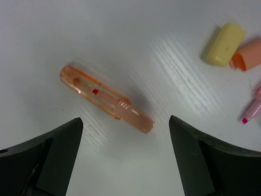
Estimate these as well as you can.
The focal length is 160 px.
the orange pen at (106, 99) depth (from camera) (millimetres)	181
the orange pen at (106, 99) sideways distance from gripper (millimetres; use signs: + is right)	-22
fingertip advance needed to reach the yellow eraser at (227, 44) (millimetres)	63
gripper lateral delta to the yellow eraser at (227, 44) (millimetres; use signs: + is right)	101
